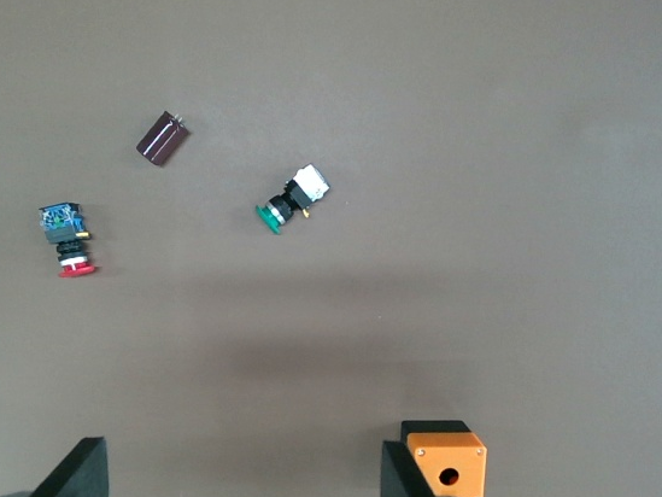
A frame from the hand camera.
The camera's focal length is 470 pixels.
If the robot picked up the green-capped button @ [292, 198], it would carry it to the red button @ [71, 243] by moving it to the left in the frame.
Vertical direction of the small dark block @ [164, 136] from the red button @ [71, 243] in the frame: up
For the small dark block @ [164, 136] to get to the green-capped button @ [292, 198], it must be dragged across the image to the right.
